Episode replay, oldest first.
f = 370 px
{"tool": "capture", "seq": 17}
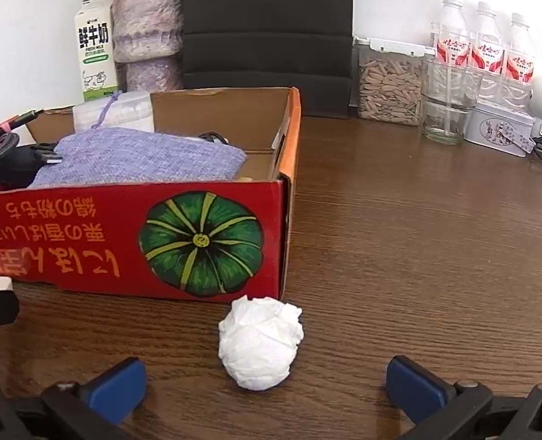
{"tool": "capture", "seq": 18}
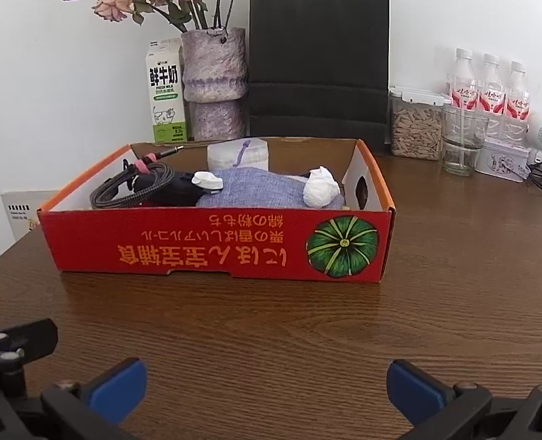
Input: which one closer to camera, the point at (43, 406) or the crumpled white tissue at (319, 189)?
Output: The point at (43, 406)
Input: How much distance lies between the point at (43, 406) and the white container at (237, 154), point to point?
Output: 35.3 cm
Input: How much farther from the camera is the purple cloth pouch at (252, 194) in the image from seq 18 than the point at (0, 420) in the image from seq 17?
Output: 28.8 cm
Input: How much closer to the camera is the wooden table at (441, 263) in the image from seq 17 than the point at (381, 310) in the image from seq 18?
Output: 6.0 cm
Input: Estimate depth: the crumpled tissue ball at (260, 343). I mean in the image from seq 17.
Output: 14.2 cm
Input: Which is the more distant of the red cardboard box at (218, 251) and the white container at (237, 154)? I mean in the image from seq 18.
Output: The white container
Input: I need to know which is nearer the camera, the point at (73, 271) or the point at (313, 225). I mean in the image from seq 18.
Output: The point at (313, 225)
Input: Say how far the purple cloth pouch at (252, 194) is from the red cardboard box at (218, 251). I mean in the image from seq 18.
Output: 6.5 cm
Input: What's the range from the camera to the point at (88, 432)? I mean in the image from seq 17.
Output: 5.9 cm
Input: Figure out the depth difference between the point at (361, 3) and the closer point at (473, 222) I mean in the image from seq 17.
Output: 26.1 cm
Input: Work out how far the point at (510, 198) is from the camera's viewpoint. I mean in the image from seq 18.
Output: 51.1 cm
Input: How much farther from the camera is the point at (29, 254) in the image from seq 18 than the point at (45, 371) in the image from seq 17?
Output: 24.2 cm
